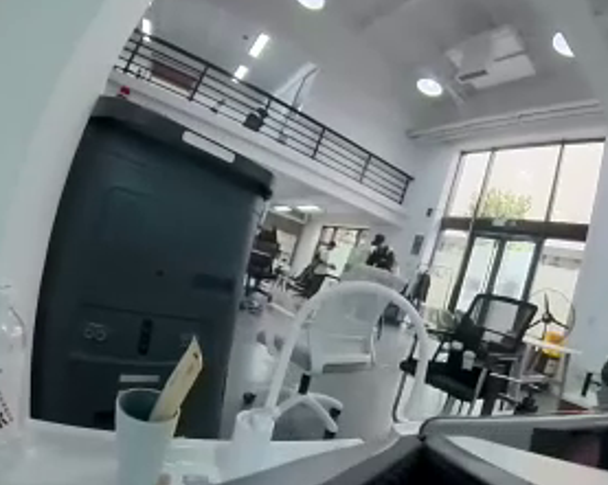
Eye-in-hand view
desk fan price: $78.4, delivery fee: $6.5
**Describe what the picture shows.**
A tilted view of a bright, high-ceilinged workspace with a large dark bin, a cup on a white surface, several office chairs, a railed upper level and tall windows.

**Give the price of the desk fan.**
$78.4

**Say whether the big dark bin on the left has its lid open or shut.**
shut

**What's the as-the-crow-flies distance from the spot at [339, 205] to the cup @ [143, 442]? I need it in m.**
6.59 meters

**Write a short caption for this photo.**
Bright open-plan workspace with a mezzanine

